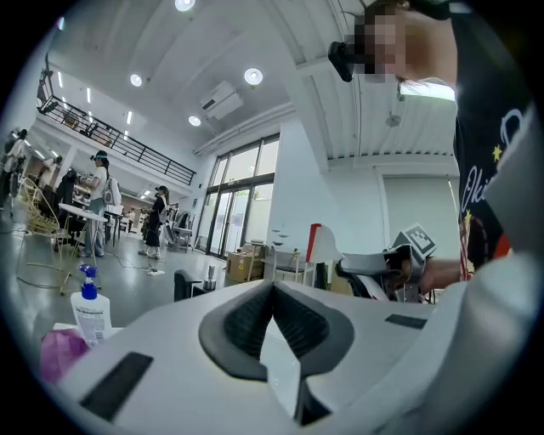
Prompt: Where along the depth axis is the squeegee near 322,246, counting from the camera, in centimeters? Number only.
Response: 21

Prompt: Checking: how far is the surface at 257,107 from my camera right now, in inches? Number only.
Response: 145

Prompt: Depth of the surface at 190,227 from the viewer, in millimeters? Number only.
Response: 4383

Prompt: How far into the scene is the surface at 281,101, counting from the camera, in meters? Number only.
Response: 3.37

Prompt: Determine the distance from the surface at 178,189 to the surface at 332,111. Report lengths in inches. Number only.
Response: 239

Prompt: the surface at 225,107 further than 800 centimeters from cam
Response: no

